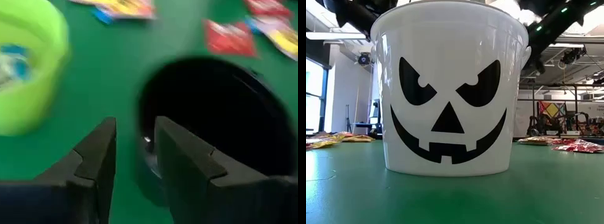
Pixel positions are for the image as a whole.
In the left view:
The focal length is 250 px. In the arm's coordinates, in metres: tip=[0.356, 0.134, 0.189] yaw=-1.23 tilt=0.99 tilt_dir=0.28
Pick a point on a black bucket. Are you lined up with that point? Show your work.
Black bucket: pixel (219, 122)
Where the gripper would land, going straight down: (109, 214)
Gap right in the picture: about 0.124 m
Gap up in the picture: about 0.091 m
Picture right, in the arm's axes = (cos(yaw), sin(yaw)) = (cos(-1.23), sin(-1.23)) = (0.334, -0.942)
Picture up, in the arm's axes = (-sin(yaw), cos(yaw)) = (0.942, 0.334)
Move = gap right * picture right + gap up * picture up = 0.124 * (0.334, -0.942) + 0.091 * (0.942, 0.334) = (0.127, -0.086) m
New position = tip + move = (0.356, 0.134) + (0.127, -0.086) = (0.483, 0.048) m
Distance to move = sqrt(0.127^2 + (-0.086)^2) = 0.153 m
Lined up (within 0.02 m)? 0.153 >= 0.02, so no
